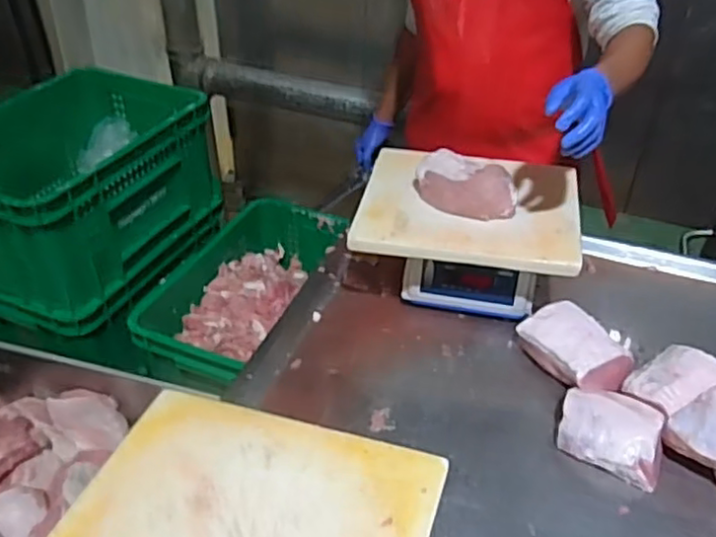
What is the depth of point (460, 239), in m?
1.122
